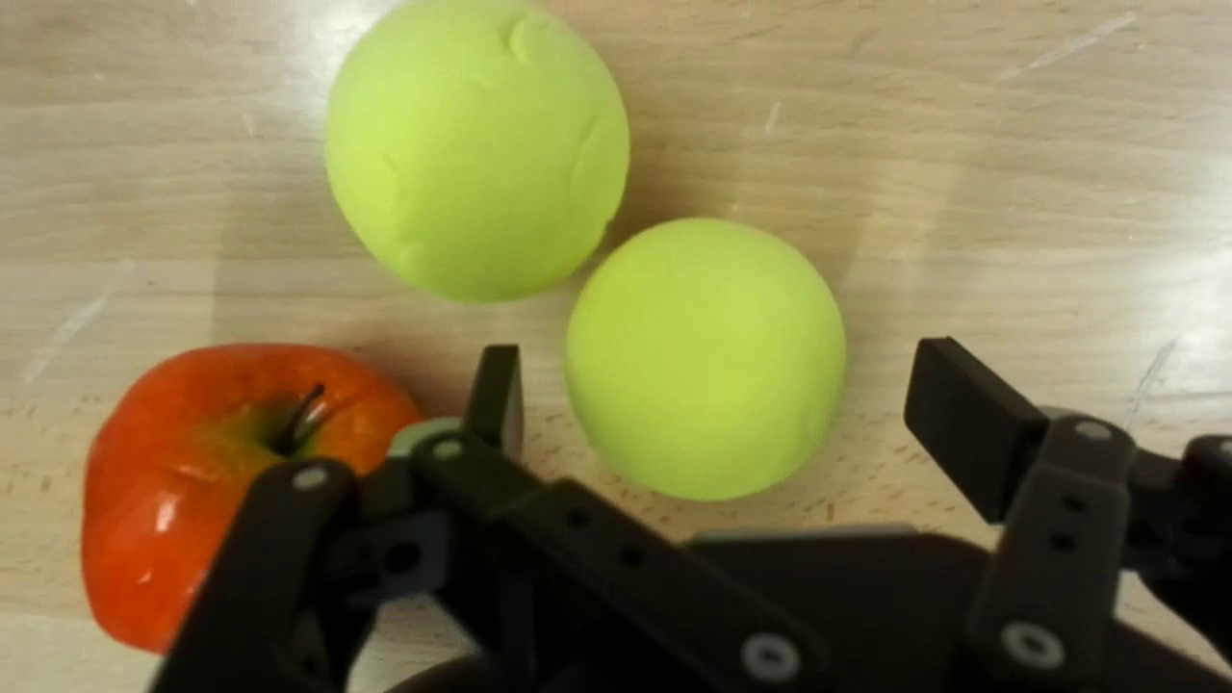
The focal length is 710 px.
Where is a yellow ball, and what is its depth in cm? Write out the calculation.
Location: (705, 359)
Endpoints: (566, 337), (843, 381)
Size in the image = sqrt((843 - 566)**2 + (381 - 337)**2) = 280 px
Real size ~ 5.5 cm
Depth = focal length * real size / size in the image = 710 * 5.5 / 280 = 13.9 cm
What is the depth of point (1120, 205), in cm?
15.4
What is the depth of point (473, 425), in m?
0.119
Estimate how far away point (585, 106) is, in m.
0.125
